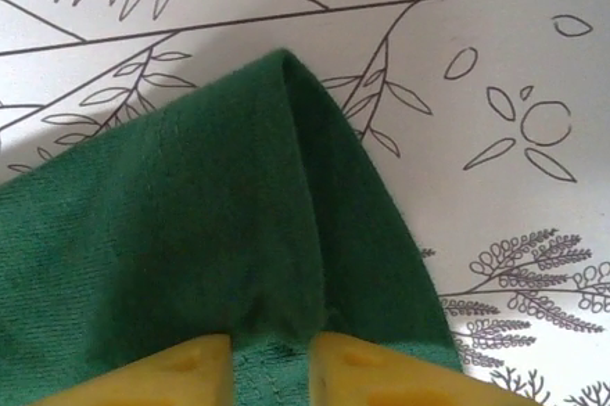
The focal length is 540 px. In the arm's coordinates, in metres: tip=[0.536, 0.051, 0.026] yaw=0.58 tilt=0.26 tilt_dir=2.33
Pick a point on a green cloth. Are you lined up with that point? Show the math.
Green cloth: pixel (234, 214)
Spot straight below the gripper: (271, 358)
Gap right in the picture ≈ -0.004 m
Gap up in the picture ≈ 0.027 m
Picture right, in the arm's axes = (cos(yaw), sin(yaw)) = (cos(0.58), sin(0.58)) = (0.836, 0.548)
Picture up, in the arm's axes = (-sin(yaw), cos(yaw)) = (-0.548, 0.836)
Move = gap right × picture right + gap up × picture up = -0.004 × (0.836, 0.548) + 0.027 × (-0.548, 0.836) = (-0.018, 0.020) m
New position = tip + move = (0.536, 0.051) + (-0.018, 0.020) = (0.518, 0.071) m
Length of the move = √((-0.018)² + 0.020²) = 0.027 m
Lined up (within 0.02 m)? 0.027 ≥ 0.02, so no
